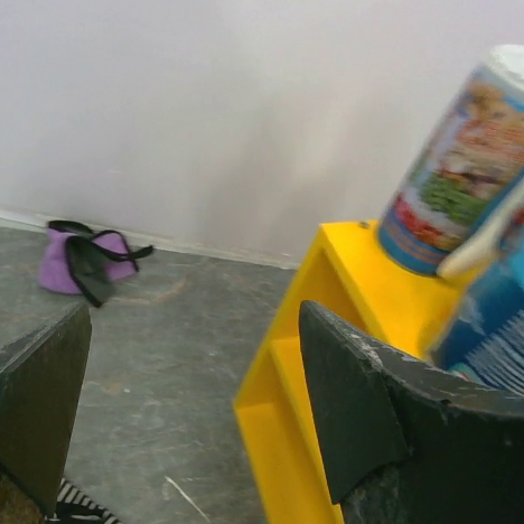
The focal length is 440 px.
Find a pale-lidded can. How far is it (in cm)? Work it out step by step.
Pixel: (492, 137)
Endpoints: (433, 132), (515, 184)
Size in the image = sqrt((515 - 433)**2 + (184 - 132)**2) = 97 px
Actual size ~ 5.7 cm
Distance from the camera = focal length * actual size / size in the image = 440 * 5.7 / 97 = 25.9 cm
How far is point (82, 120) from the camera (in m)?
0.62
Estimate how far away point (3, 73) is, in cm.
58.4
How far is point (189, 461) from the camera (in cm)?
54.0
